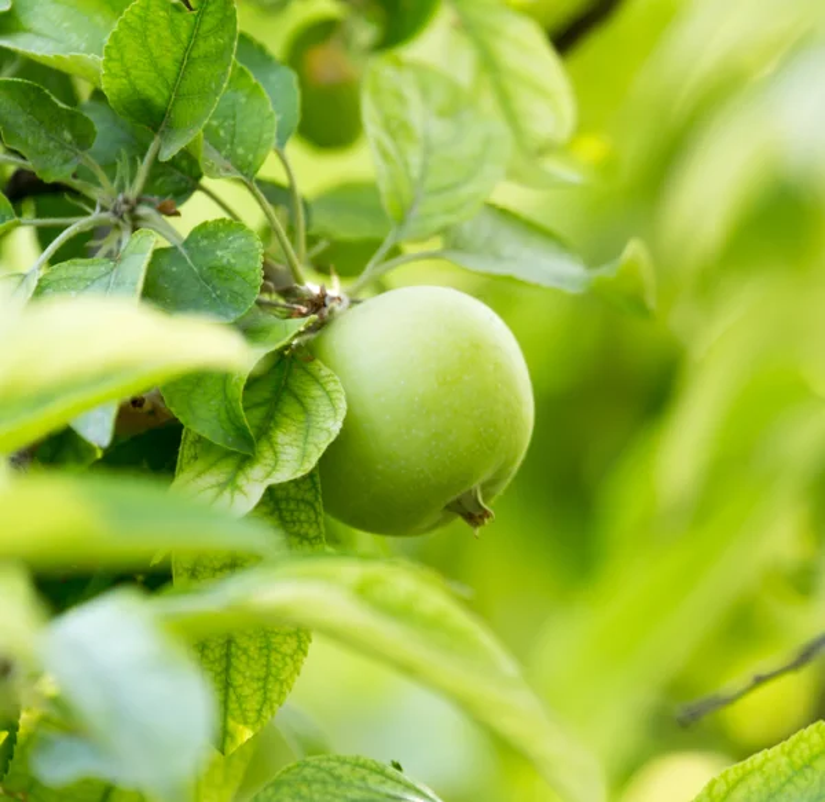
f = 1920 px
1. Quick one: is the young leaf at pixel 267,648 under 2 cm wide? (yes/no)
no
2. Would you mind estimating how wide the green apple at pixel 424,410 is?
6.0 cm
